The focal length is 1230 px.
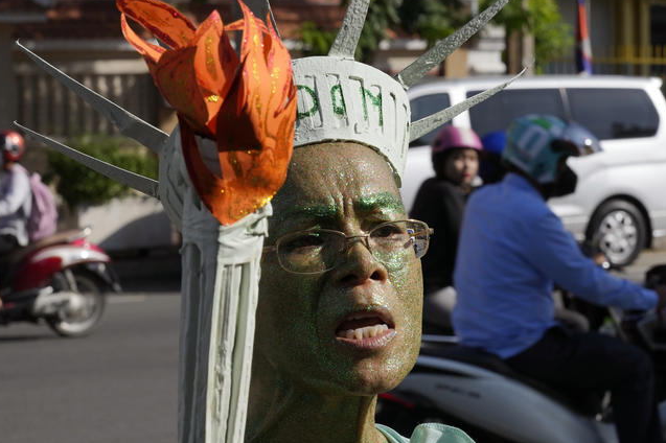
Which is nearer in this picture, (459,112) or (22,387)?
(459,112)

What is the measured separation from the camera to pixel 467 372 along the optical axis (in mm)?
4498

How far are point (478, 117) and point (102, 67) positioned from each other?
6707 millimetres

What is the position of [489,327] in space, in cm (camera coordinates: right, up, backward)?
(57, -38, -447)

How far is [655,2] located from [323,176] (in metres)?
26.0

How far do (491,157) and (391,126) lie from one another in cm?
458

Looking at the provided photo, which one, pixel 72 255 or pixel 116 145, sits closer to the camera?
pixel 72 255

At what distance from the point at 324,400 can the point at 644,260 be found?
13.0 metres

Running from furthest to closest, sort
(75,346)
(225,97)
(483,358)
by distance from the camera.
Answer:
(75,346)
(483,358)
(225,97)

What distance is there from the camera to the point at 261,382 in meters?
1.56

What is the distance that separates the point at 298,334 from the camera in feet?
4.86

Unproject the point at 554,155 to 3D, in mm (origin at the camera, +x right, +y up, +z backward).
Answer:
(817, 245, -4540)

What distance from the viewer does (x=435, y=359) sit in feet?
15.1

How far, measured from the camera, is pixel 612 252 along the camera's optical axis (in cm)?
1330

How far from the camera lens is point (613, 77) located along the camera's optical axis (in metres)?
13.0

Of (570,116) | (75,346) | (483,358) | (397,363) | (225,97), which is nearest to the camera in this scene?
(225,97)

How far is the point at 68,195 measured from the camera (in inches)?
582

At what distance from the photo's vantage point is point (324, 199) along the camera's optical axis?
1510mm

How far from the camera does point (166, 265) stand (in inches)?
562

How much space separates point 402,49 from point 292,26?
2359mm

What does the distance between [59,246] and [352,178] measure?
8.28m

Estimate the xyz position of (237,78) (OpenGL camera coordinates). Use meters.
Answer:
(-0.08, 0.12, -1.07)

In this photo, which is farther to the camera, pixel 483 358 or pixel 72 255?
pixel 72 255
